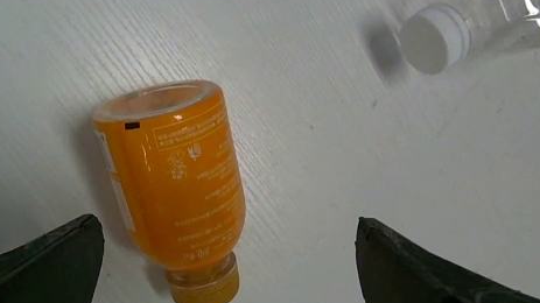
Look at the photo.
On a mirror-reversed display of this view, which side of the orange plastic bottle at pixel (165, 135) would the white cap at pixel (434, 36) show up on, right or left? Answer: left
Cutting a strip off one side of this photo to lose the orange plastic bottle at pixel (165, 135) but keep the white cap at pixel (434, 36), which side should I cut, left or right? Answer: left
